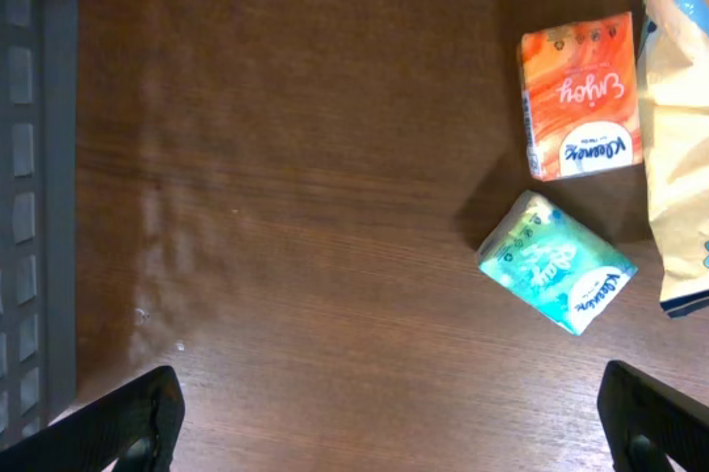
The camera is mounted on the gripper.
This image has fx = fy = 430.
With respect to the fingers, the orange packet located at x=578, y=57 is located on the right.
In the end effector frame, the vertical misalignment between the approach axis and the orange packet located at x=578, y=57 is 2.4 inches up.
To bring the tool in line with the teal packet located at x=542, y=256, nudge it right.
